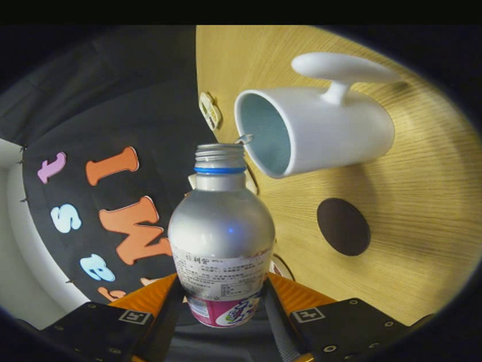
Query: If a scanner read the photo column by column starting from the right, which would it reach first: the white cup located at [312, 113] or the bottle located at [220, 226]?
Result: the white cup
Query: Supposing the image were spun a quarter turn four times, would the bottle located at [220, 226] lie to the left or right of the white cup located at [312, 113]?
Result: left
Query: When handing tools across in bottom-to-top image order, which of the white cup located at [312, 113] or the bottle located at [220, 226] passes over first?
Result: the bottle
